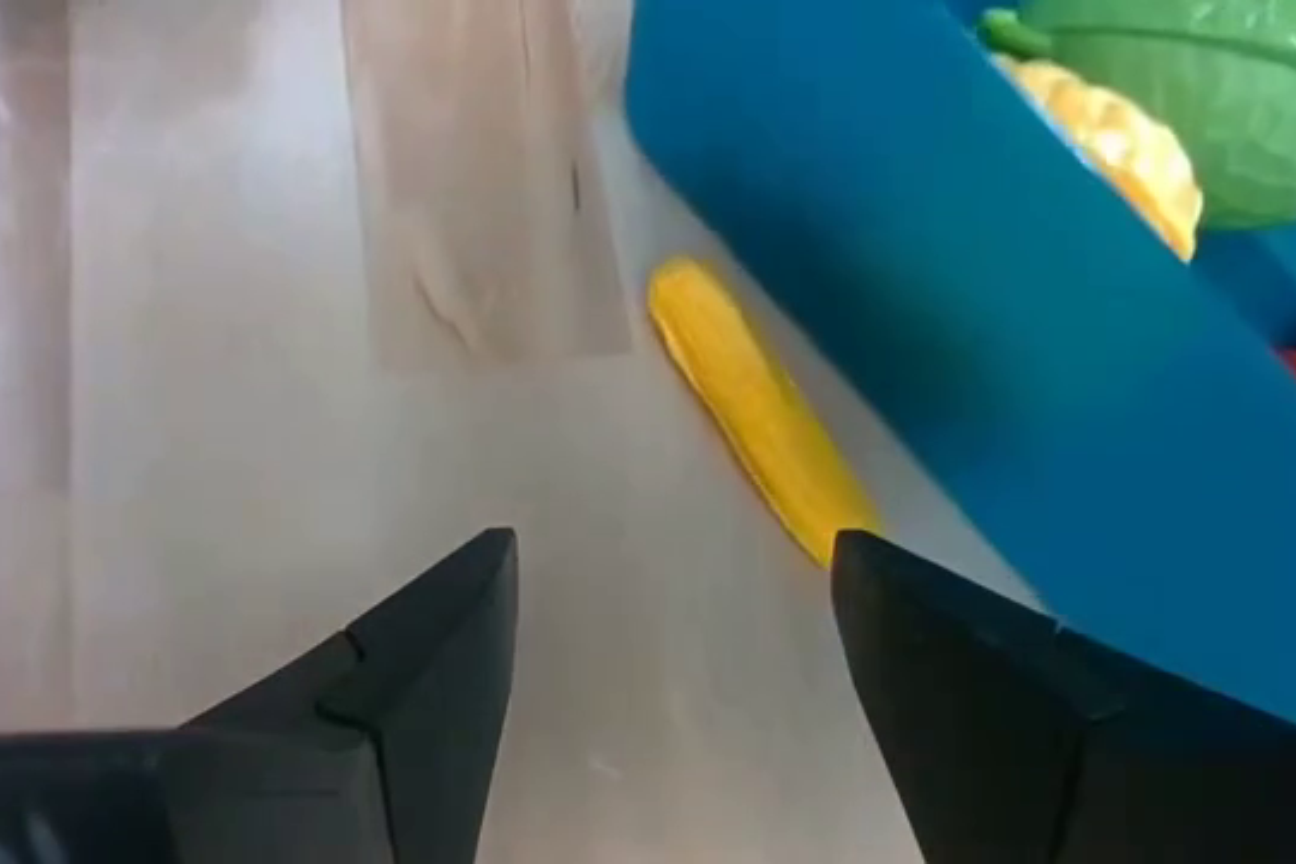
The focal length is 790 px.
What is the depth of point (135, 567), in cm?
11.3
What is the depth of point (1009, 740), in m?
0.069
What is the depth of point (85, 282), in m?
0.122
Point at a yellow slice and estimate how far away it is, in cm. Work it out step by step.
Pixel: (774, 430)
Edge pixels: (722, 431), (792, 384)
Size in the image = sqrt((792 - 722)**2 + (431 - 384)**2) = 84 px
Real size ~ 1.4 cm
Distance from the camera = focal length * real size / size in the image = 790 * 1.4 / 84 = 13.2 cm
